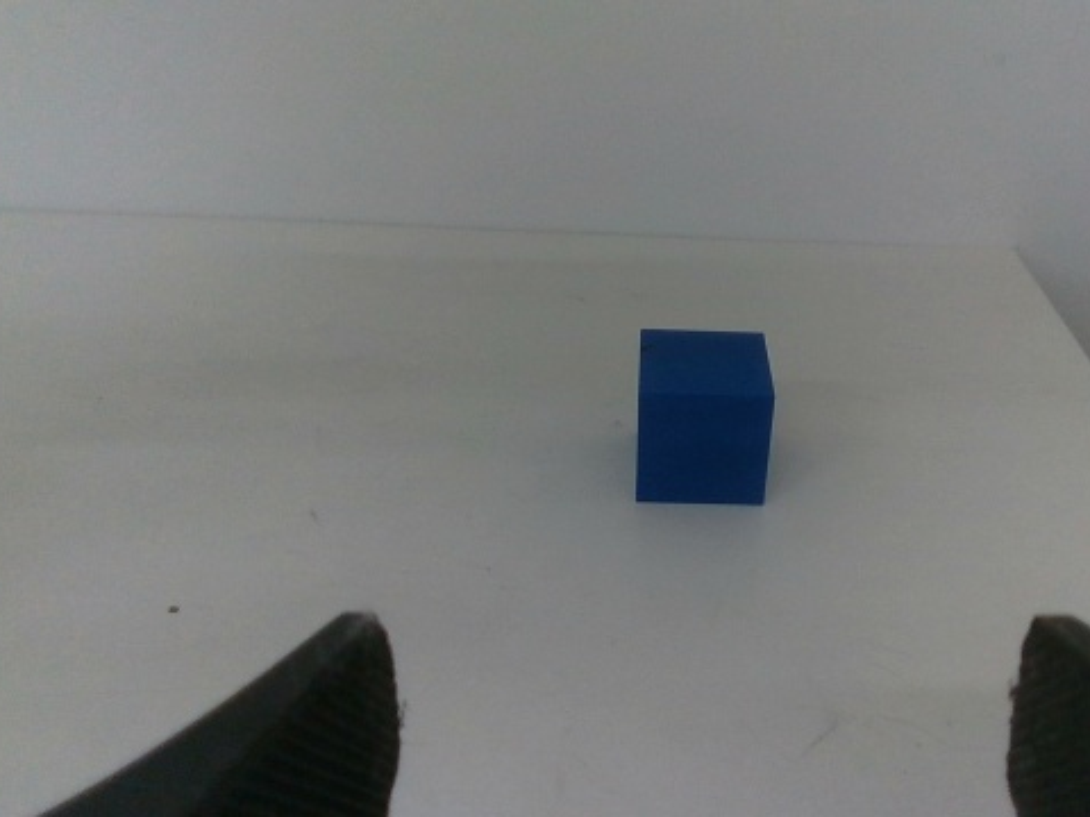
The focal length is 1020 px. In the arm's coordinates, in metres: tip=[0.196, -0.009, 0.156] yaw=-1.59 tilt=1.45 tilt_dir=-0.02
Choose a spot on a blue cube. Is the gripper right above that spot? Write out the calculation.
Blue cube: pixel (705, 418)
Spot straight below the gripper: below the image
Error right in the image: about 0.014 m
Error up in the image: about 0.246 m
Image right, in the arm's axes = (cos(yaw), sin(yaw)) = (cos(-1.59), sin(-1.59)) = (-0.019, -1.000)
Image up, in the arm's axes = (-sin(yaw), cos(yaw)) = (1.000, -0.019)
Move = error right * image right + error up * image up = 0.014 * (-0.019, -1.000) + 0.246 * (1.000, -0.019) = (0.246, -0.019) m
New position = tip + move = (0.196, -0.009) + (0.246, -0.019) = (0.442, -0.028) m
Length of the move = sqrt(0.246^2 + (-0.019)^2) = 0.247 m
Lined up (within 0.02 m)? 0.247 >= 0.02, so no
